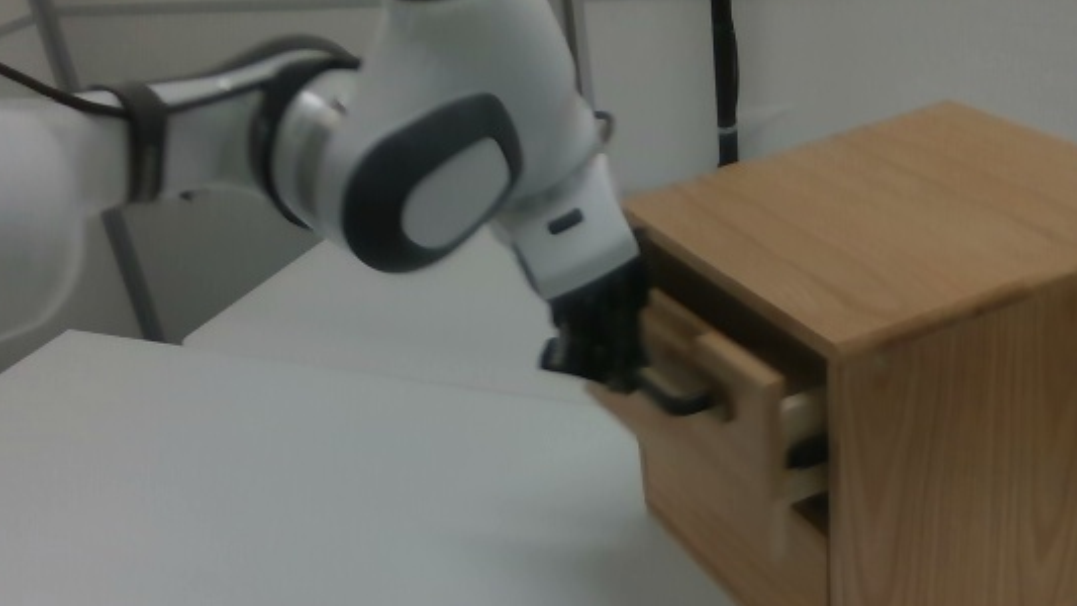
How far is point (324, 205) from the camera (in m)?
0.65
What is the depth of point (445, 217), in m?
0.66
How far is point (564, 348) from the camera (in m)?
0.82
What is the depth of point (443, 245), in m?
0.67
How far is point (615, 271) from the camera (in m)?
0.80
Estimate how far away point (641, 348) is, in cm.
90.8
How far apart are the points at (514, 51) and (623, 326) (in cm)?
27.8
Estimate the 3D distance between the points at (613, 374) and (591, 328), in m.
0.06
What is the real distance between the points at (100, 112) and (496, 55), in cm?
20.6
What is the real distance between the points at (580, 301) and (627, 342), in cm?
9.8
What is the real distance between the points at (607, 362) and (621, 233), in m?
0.17
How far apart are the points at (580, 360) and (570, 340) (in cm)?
1.5
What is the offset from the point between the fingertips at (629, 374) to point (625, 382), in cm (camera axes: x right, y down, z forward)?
-0.4, 0.7, -2.0
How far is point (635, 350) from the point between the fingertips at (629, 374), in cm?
2.2
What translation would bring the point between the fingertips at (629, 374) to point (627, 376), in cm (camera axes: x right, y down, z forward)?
-0.3, 0.3, -2.7
